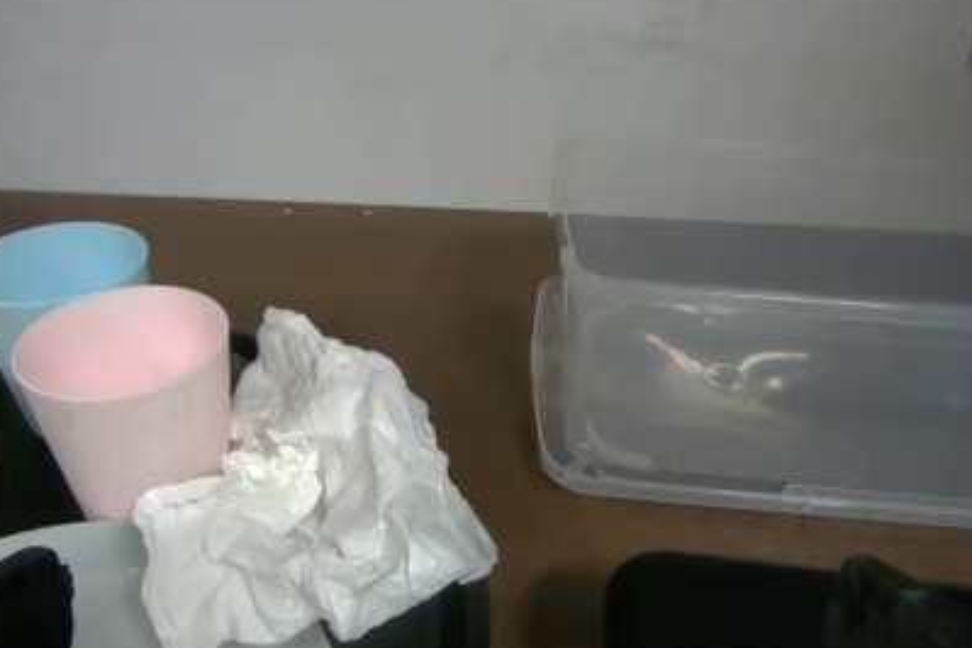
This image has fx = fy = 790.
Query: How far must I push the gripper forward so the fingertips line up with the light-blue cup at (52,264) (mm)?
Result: Approx. 272 millimeters.
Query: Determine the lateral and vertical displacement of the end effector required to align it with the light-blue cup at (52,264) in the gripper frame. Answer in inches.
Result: The gripper should go 7.3 inches left and 2.6 inches down.
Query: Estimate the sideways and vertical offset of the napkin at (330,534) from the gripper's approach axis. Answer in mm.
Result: The in-plane displacement from the gripper axis to the napkin at (330,534) amounts to 39 millimeters left and 109 millimeters down.
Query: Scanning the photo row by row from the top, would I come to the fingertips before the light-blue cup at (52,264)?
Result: No.
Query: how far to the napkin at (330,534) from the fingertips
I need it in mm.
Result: That's about 178 millimeters.
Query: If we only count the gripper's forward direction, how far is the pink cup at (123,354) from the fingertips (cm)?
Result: 21.5 centimeters.
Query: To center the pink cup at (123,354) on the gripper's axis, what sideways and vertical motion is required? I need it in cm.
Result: In gripper coordinates, pointing the fingers straight at the pink cup at (123,354) calls for a shift of 13.4 centimeters left and 8.4 centimeters down.
